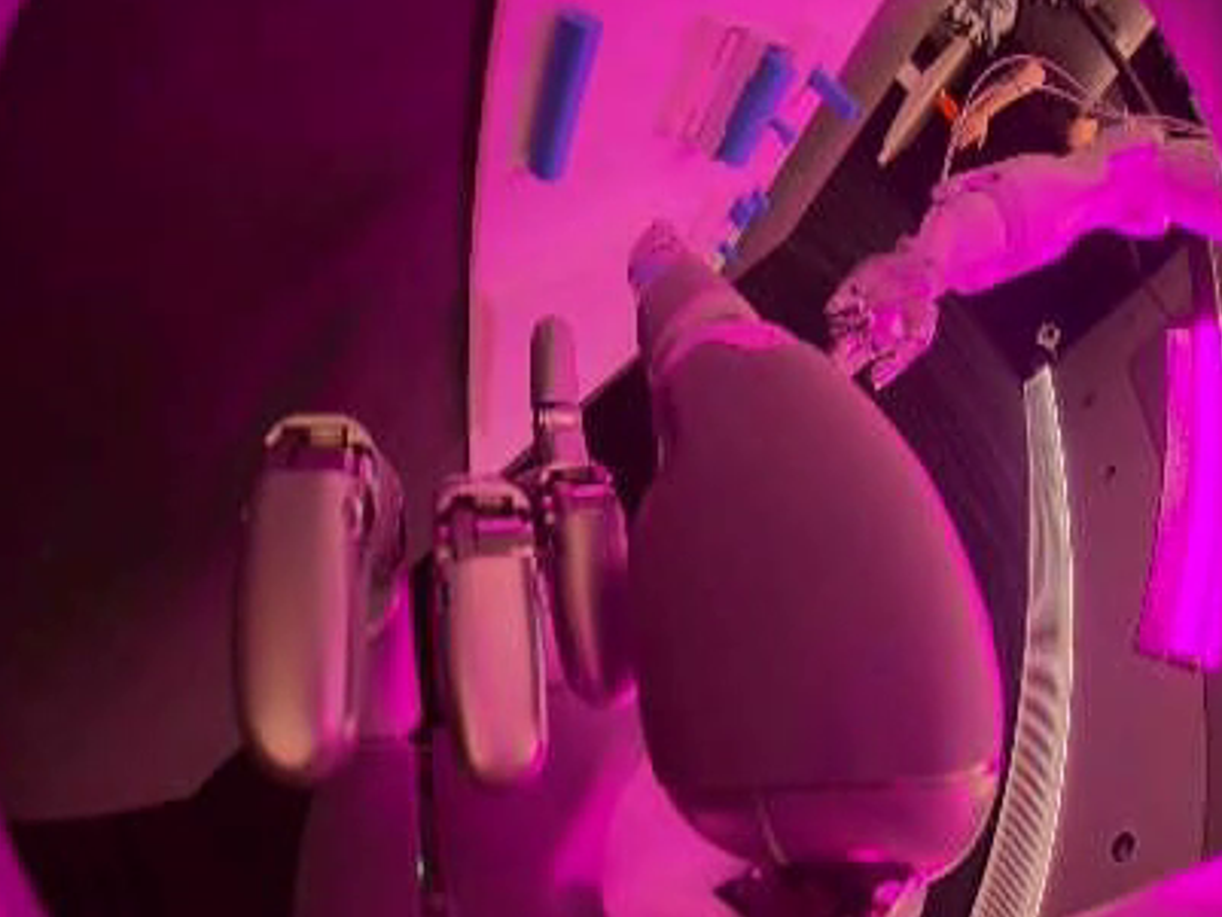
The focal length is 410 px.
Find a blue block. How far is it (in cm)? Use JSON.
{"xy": [574, 41], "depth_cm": 10.4}
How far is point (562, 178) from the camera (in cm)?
17.3
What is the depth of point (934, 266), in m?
0.376
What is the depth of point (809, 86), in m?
0.281
